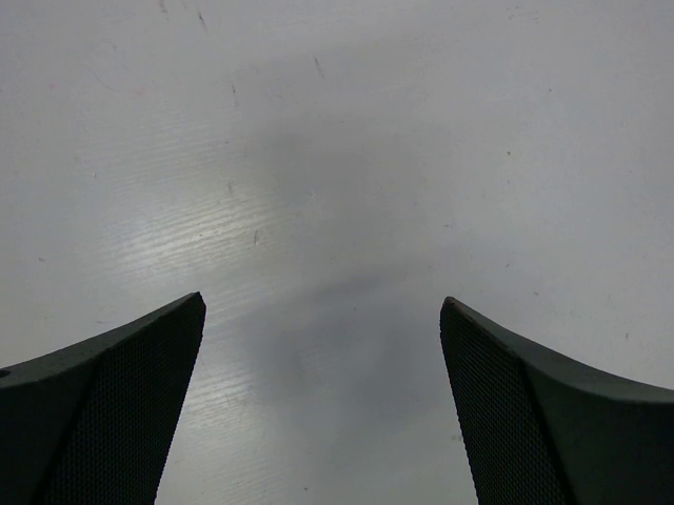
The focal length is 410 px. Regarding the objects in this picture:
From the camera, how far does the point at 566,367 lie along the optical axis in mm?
84

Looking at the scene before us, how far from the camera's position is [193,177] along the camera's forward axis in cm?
28.6

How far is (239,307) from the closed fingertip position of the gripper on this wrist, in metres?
0.153

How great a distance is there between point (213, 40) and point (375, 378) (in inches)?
10.60

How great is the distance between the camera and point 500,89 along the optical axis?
32.2 centimetres

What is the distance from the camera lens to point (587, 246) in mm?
329

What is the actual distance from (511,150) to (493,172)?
23 mm

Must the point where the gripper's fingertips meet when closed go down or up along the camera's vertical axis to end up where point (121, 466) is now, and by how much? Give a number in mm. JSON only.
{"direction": "down", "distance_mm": 31}

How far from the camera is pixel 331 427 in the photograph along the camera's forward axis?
295 millimetres

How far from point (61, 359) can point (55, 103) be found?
26.1 cm

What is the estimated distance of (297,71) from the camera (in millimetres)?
299

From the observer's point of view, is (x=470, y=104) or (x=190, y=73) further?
(x=470, y=104)

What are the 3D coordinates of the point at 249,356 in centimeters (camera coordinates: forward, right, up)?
(28.8, -6.0, -7.1)

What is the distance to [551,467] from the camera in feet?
0.237

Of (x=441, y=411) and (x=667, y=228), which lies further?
(x=667, y=228)

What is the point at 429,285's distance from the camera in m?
0.309

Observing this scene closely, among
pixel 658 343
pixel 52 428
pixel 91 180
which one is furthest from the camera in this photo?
pixel 658 343

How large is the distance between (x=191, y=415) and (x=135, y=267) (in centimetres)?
10.8

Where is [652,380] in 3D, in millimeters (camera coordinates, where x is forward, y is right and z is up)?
(334, 260, -103)

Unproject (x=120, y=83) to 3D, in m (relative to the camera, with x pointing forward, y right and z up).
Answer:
(0.281, -0.148, 0.118)

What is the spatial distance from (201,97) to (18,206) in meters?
0.141

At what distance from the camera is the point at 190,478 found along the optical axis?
28.0 centimetres

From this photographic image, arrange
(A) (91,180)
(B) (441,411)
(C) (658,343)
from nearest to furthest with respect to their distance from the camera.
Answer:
(A) (91,180) < (B) (441,411) < (C) (658,343)

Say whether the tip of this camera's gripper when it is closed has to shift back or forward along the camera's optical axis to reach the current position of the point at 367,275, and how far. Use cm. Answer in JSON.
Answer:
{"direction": "forward", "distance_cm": 15.3}

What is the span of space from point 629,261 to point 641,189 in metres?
0.061

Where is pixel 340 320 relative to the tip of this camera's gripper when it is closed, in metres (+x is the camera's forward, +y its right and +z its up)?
(0.149, 0.010, -0.029)

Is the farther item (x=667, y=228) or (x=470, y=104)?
(x=667, y=228)
